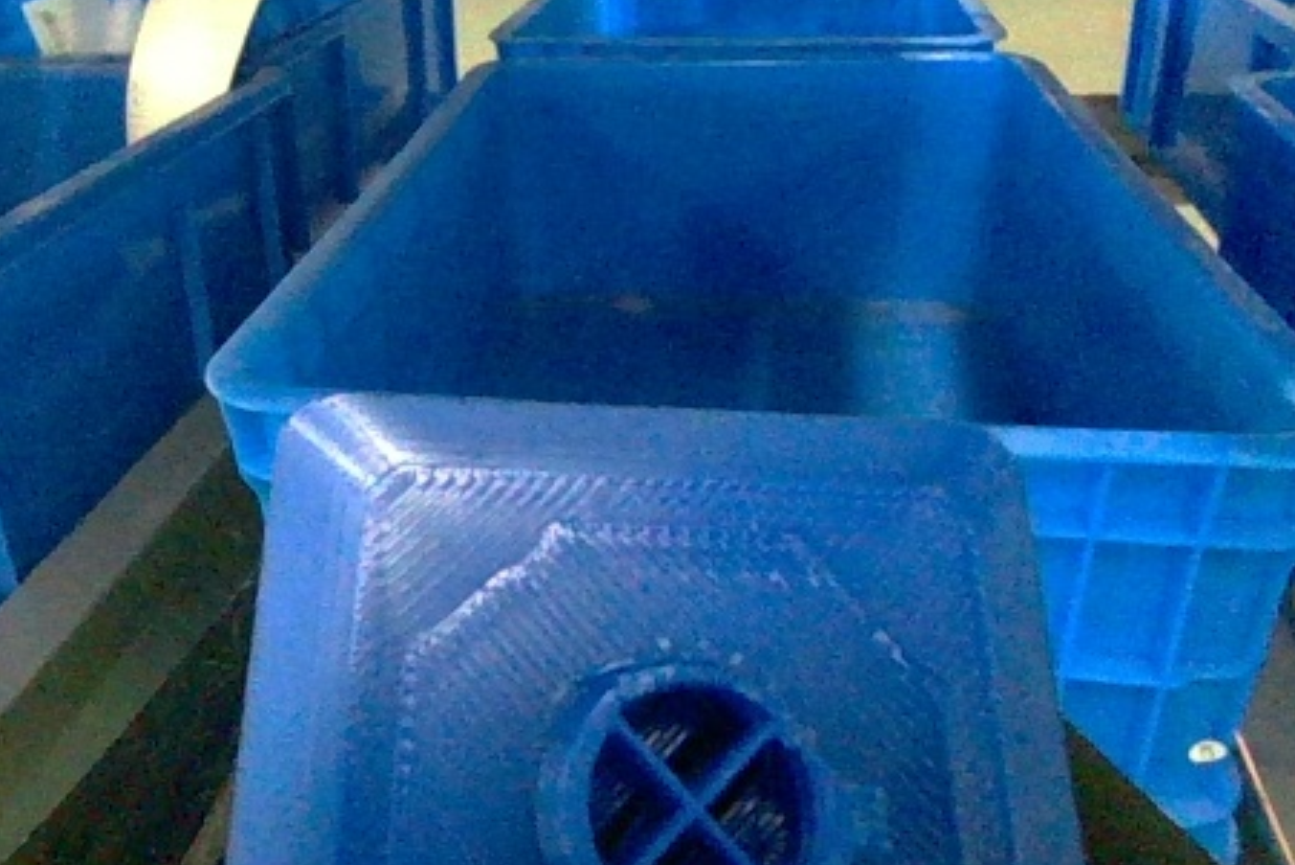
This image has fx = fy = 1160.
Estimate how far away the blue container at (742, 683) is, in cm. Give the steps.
Physical span ≈ 4.3 cm
Endpoints: (251, 683), (1049, 683)
Span in the image = 1049 - 251 = 798 px
Distance from the camera = focal length * physical span / span in the image = 1160 * 4.3 / 798 = 6.3 cm
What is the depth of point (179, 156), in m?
0.624
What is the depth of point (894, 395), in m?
0.641
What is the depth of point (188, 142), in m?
0.632
